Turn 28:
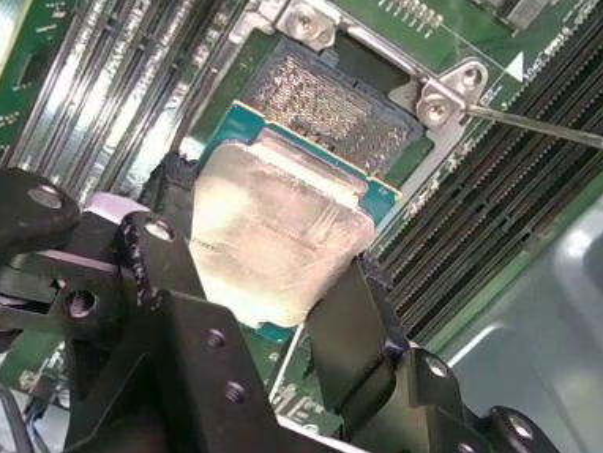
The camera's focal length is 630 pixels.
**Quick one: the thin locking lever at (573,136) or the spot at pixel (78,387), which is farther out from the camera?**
The thin locking lever at (573,136)

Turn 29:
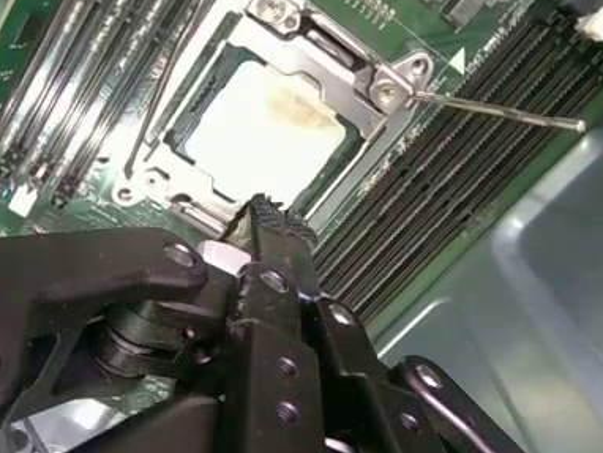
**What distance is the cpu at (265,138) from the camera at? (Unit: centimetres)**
21.1 cm

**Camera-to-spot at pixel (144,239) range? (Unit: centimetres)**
11.0 cm

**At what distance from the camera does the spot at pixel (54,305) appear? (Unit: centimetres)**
8.3 cm

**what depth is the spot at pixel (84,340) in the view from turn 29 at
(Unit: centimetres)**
10.4 cm

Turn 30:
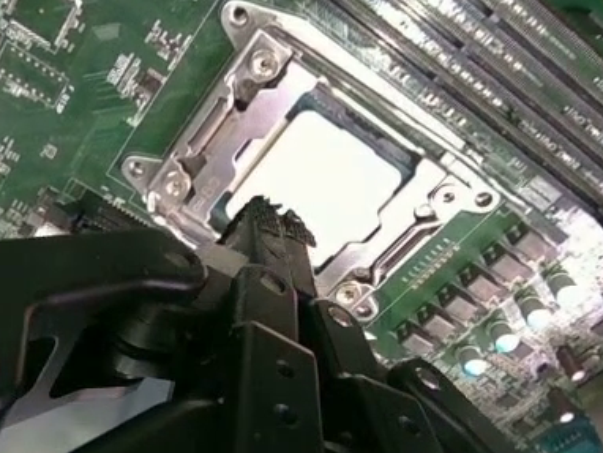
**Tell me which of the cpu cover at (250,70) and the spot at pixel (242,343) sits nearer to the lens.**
The spot at pixel (242,343)

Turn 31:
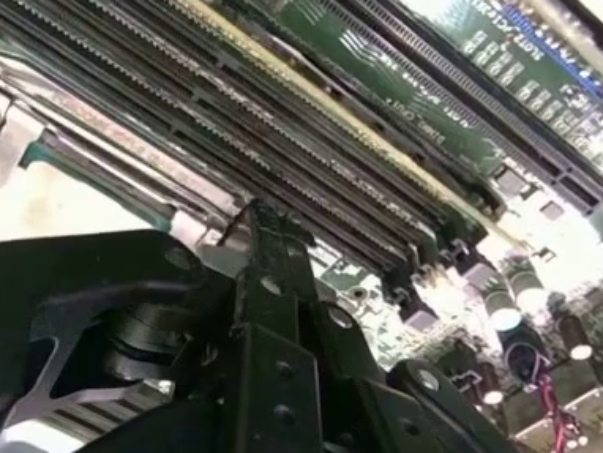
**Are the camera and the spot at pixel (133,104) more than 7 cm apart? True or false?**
True

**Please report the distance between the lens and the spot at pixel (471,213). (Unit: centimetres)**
16.5 cm

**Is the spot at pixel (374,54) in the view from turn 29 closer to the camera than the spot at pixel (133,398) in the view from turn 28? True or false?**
False

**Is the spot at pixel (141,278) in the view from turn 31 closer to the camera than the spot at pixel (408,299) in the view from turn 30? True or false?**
True

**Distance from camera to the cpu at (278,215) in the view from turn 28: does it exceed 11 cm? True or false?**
True

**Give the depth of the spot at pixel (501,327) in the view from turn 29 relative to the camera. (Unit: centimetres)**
21.4 cm

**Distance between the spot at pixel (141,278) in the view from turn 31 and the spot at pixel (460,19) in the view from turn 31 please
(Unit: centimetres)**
9.2 cm

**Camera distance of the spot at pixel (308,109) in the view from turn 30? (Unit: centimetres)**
18.1 cm

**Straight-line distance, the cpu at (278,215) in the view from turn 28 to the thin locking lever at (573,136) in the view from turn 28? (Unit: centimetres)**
6.9 cm

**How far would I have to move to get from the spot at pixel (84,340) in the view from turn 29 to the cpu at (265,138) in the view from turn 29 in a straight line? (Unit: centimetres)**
12.0 cm

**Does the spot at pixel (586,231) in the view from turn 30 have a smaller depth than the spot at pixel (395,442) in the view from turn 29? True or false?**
False

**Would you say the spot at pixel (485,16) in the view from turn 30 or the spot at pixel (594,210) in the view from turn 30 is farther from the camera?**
The spot at pixel (594,210) in the view from turn 30

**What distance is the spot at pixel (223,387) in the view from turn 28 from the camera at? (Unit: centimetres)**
7.6 cm

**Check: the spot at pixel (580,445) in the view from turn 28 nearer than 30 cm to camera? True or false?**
True

